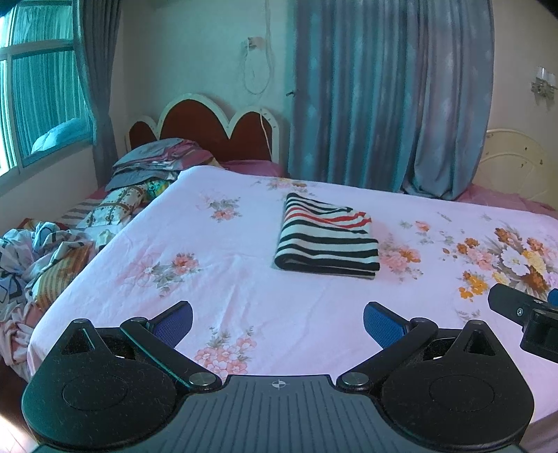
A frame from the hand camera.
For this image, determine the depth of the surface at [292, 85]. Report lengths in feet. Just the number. 5.2
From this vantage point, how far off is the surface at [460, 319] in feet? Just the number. 1.3
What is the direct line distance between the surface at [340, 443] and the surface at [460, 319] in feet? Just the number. 1.7
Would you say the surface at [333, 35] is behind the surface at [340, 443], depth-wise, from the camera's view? yes
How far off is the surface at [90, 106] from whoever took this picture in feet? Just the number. 4.1
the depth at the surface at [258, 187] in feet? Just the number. 2.7
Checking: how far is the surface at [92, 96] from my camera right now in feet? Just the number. 4.1
